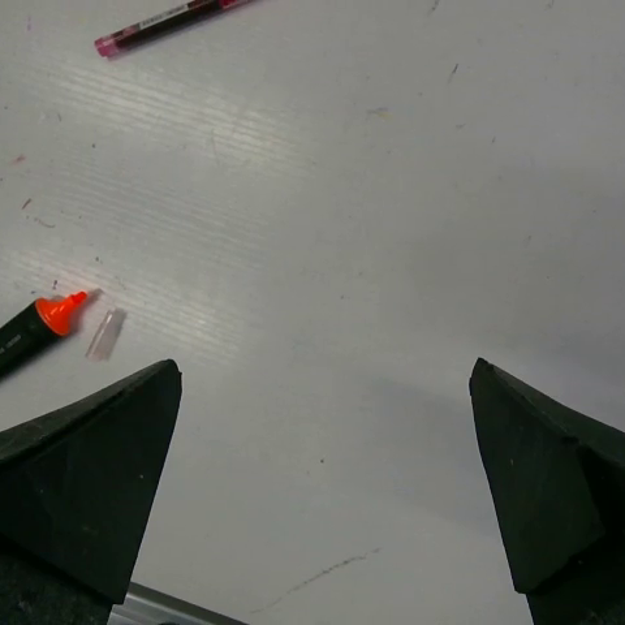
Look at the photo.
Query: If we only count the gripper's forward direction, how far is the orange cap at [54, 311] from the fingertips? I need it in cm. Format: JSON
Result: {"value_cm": 11.6}
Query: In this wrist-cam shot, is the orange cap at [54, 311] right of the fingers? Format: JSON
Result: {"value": false}
